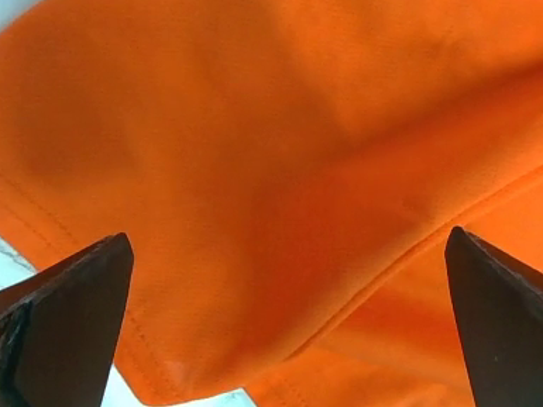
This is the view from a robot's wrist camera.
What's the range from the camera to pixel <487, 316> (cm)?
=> About 11.8 cm.
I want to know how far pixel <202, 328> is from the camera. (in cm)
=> About 18.9 cm.
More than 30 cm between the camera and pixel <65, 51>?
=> Nope.
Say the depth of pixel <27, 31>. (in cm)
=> About 15.3 cm.
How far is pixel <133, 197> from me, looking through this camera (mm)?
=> About 181 mm.
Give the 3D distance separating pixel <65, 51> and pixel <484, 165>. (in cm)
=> About 12.7 cm.
